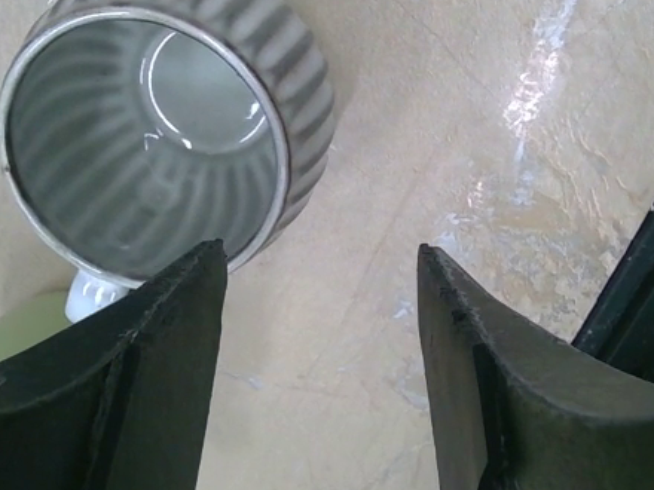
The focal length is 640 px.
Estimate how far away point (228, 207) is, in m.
0.228
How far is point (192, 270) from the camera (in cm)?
11.9
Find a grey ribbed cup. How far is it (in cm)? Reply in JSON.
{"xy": [167, 123], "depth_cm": 25.4}
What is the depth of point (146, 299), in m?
0.105
